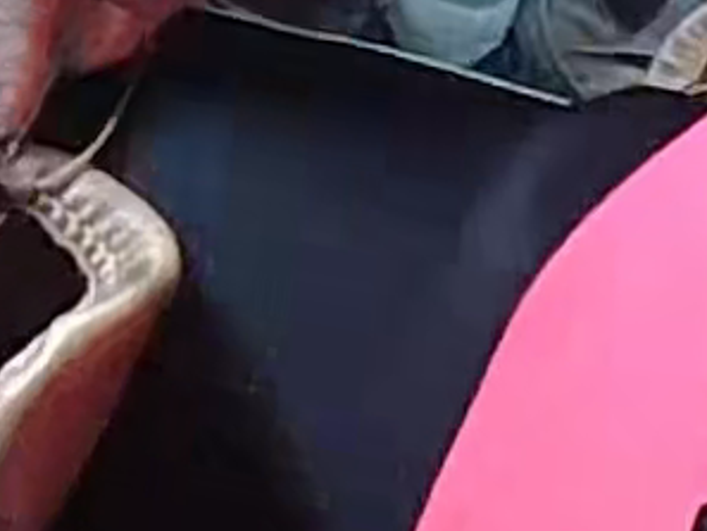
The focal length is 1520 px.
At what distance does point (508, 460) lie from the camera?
25.9cm

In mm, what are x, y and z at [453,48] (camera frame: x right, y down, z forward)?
(58, -125, 880)

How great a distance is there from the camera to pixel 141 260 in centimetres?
31.3

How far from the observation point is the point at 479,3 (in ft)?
2.69

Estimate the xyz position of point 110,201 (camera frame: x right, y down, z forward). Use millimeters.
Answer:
(-52, -14, 326)

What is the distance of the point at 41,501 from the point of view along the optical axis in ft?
0.96

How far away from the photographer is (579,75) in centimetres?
90.9

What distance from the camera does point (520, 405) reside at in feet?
0.88

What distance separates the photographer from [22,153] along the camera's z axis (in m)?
0.33

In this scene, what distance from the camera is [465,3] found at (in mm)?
819

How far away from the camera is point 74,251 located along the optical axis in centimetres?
32.2
